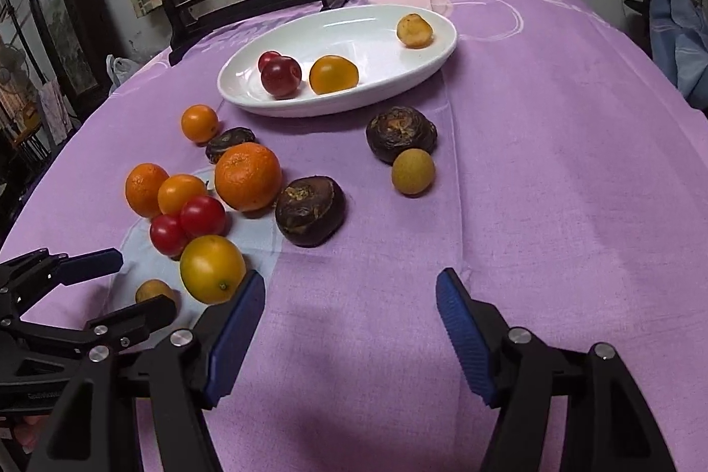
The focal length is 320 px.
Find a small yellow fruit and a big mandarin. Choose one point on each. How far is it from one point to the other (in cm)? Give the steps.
Small yellow fruit: pixel (414, 170), depth ≈ 17.7 cm
Big mandarin: pixel (247, 172), depth ≈ 18.4 cm
Difference across the image ≈ 9.9 cm
Depth difference = 18.4 - 17.7 = 0.7 cm
Distance = sqrt(difference across the image^2 + depth difference^2) = sqrt(9.9^2 + 0.7^2) = 9.9 cm
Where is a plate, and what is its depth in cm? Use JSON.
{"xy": [360, 34], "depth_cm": 35.8}
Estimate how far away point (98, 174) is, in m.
0.302
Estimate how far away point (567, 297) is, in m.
0.120
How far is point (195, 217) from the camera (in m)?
0.182
